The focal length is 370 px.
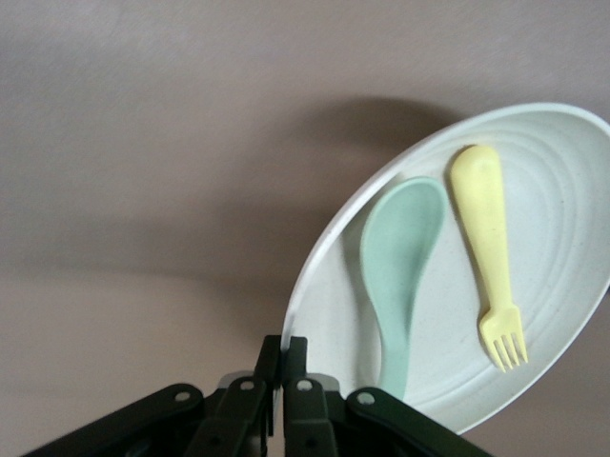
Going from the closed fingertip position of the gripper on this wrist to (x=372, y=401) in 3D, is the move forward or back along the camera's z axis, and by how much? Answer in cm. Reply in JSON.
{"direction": "back", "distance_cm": 5.6}

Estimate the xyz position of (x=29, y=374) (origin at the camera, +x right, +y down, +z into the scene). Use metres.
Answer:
(-0.212, 0.108, 0.278)

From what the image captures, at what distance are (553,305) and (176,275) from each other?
0.229 meters

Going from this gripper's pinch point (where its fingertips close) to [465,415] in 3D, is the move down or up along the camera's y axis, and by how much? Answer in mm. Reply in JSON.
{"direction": "down", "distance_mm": 45}

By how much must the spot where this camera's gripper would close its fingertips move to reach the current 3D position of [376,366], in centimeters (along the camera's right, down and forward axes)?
(4.6, 0.8, 3.0)

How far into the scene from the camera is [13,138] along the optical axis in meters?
0.208

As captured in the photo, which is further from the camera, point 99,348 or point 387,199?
point 99,348

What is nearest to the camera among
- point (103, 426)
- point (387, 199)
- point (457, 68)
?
point (103, 426)

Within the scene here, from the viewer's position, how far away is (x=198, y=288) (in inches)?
9.90

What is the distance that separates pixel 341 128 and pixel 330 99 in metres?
0.017

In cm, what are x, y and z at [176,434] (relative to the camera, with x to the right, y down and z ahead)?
(-3.8, 5.9, 10.6)

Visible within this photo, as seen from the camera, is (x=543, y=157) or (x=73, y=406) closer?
(x=543, y=157)

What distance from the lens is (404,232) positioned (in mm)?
164

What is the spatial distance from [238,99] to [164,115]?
0.043 m

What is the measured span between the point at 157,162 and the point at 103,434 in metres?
0.157

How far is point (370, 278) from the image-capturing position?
16.5 centimetres

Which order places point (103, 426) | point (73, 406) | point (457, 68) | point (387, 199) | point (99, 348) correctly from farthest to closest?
point (73, 406) → point (99, 348) → point (457, 68) → point (387, 199) → point (103, 426)

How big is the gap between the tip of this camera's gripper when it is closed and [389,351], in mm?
54

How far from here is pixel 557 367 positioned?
289mm

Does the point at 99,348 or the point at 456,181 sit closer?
the point at 456,181

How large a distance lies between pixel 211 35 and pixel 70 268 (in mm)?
174

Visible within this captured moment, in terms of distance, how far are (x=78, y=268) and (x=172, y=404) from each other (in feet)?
0.585

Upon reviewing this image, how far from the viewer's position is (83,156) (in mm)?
213

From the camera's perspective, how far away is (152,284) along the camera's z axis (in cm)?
24.9

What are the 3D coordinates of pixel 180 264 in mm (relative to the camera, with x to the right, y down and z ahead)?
(-84, 21, 243)

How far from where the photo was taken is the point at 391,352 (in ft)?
0.598

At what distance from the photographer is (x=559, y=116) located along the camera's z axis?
14.8 cm
